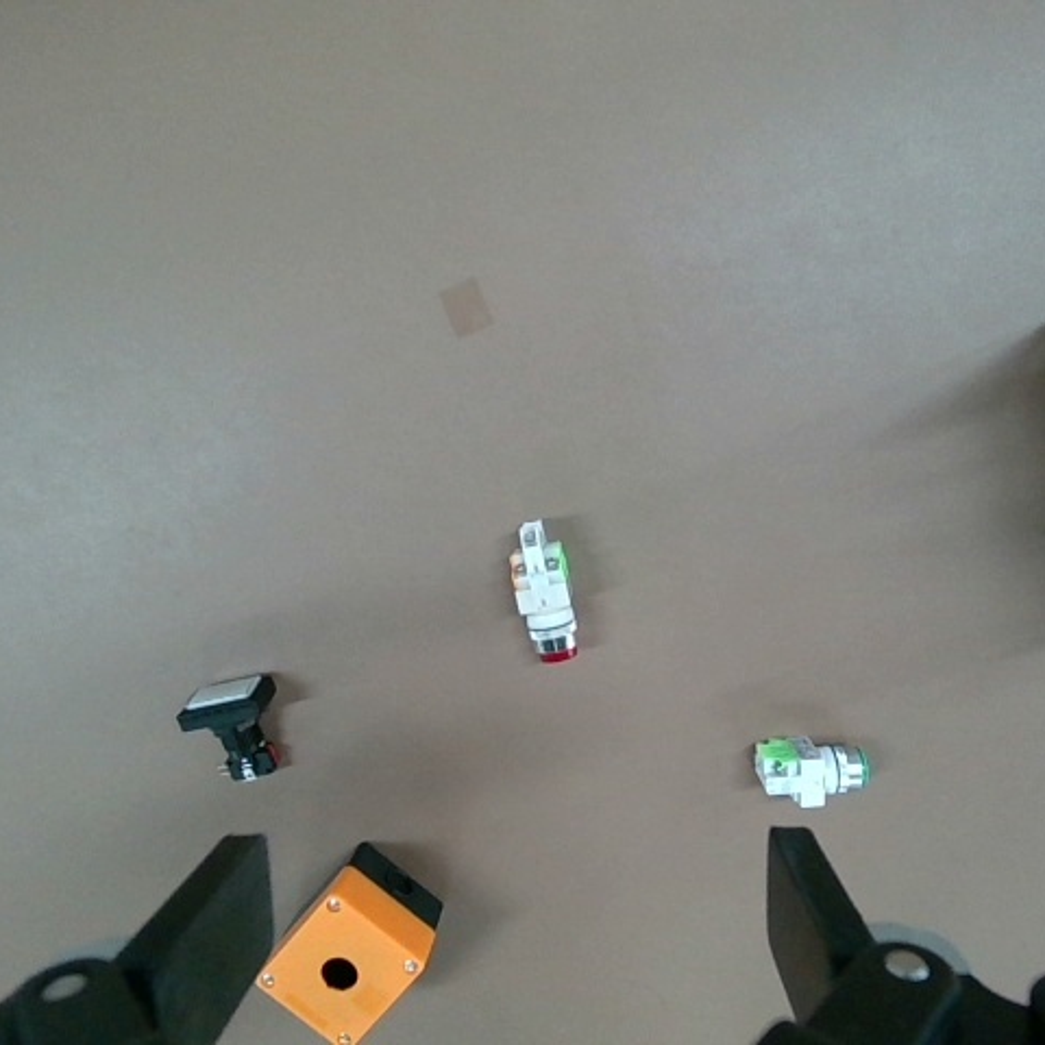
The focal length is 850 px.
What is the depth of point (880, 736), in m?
0.532
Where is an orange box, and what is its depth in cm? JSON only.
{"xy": [349, 952], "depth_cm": 49.2}
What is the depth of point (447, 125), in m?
0.482
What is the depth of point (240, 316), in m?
0.501
